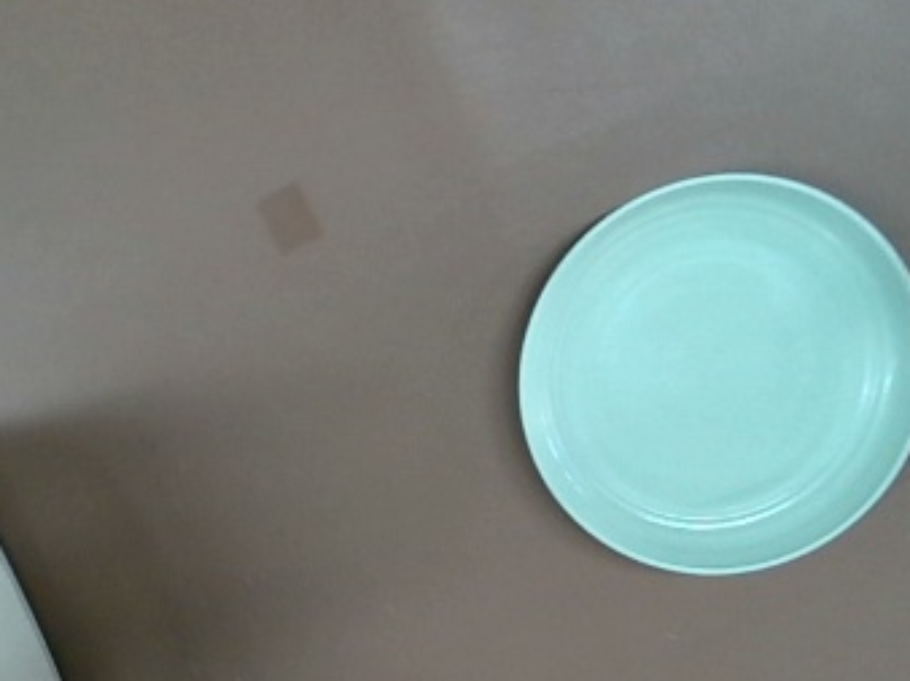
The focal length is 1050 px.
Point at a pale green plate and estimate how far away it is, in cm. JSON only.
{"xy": [725, 364], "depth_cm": 52.4}
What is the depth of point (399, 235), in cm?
52.5
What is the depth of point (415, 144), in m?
0.516
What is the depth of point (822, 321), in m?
0.516
